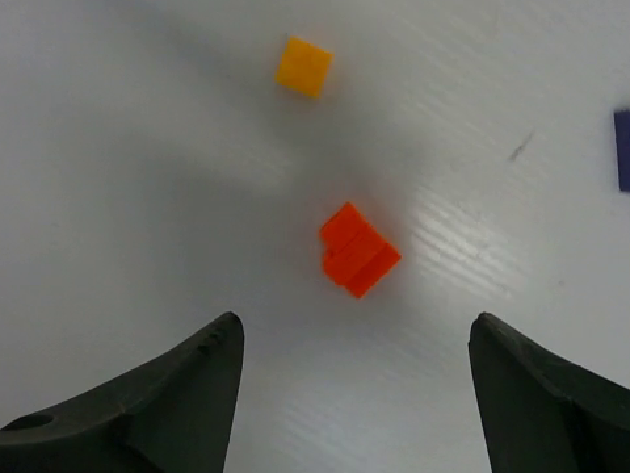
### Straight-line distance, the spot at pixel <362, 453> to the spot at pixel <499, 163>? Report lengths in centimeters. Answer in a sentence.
The spot at pixel <499, 163> lies at a distance from the spot at pixel <362, 453> of about 13.3 centimeters.

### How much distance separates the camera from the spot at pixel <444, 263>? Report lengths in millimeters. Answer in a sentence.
Relative to the camera, the spot at pixel <444, 263> sits at a depth of 200 millimeters.

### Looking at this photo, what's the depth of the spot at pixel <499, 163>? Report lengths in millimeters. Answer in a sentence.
The z-distance from the camera to the spot at pixel <499, 163> is 192 millimeters.

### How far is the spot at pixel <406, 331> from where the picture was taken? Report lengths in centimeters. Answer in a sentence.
The spot at pixel <406, 331> sits 20.6 centimeters from the camera.

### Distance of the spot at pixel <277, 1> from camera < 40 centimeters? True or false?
true

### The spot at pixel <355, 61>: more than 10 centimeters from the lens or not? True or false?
true

